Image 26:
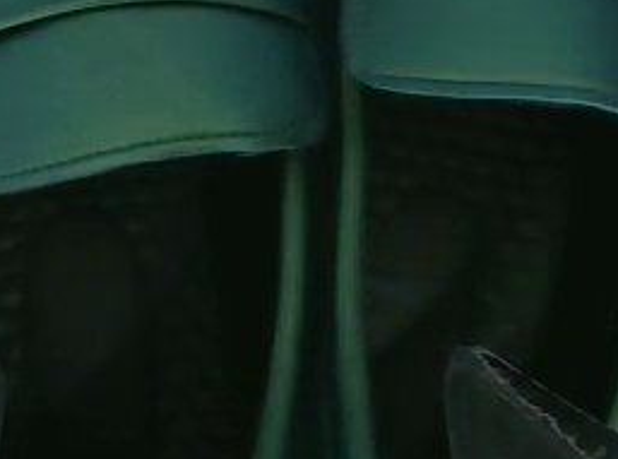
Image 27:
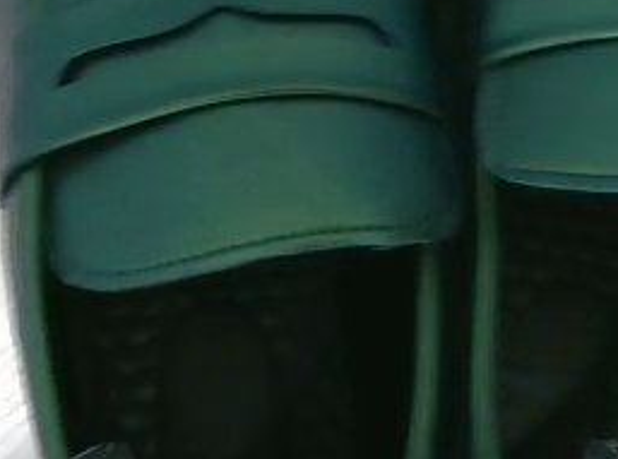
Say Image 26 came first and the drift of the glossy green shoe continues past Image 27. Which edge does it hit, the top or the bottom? The bottom.
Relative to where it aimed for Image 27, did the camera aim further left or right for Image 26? Right.
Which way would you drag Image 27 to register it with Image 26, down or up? Up.
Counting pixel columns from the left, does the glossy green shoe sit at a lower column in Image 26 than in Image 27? Yes.
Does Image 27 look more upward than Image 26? Yes.
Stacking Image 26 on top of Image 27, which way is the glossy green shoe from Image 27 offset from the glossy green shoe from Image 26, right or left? Right.
